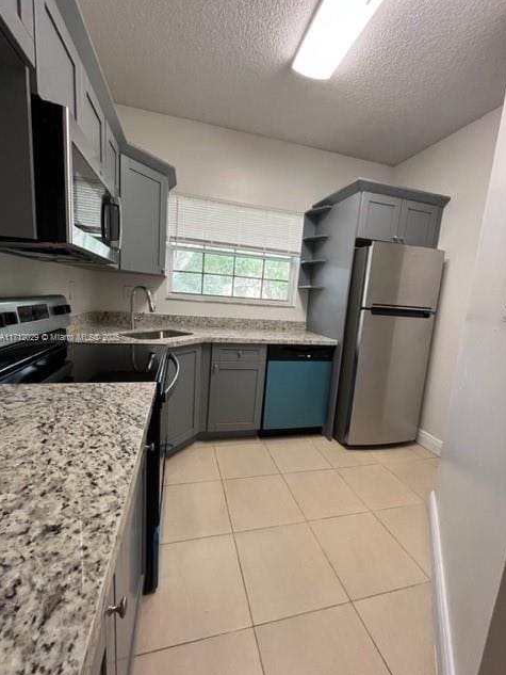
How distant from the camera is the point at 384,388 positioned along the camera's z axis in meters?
2.41

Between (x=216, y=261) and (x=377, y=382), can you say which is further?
(x=216, y=261)

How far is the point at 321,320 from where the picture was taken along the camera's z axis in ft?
9.15

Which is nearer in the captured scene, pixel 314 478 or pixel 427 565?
pixel 427 565

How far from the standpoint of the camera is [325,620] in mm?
1148

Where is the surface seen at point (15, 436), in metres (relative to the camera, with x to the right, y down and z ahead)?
(-0.52, 0.22, 0.65)

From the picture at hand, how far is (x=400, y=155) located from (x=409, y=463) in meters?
2.80

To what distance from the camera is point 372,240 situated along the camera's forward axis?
237 cm

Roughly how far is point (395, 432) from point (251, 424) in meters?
1.24

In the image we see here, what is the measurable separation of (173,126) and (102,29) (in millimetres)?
820

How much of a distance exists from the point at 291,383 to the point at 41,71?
2219 mm

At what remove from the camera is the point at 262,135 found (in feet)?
8.81

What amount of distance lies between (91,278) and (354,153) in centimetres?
269

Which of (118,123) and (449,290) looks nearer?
(118,123)

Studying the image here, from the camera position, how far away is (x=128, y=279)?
2.57m

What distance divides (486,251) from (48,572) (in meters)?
1.72

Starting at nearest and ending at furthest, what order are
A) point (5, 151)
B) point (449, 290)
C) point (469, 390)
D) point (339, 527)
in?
point (5, 151), point (469, 390), point (339, 527), point (449, 290)

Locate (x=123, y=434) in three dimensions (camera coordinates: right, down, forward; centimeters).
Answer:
(-31, 23, 69)

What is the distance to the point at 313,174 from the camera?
9.42 ft

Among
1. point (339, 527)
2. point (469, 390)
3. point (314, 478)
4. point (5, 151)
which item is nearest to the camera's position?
point (5, 151)

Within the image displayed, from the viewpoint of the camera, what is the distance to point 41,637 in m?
0.28

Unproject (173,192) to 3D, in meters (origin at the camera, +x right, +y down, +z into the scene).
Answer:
(-0.70, -1.27, 2.59)

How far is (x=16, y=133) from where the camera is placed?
82 cm
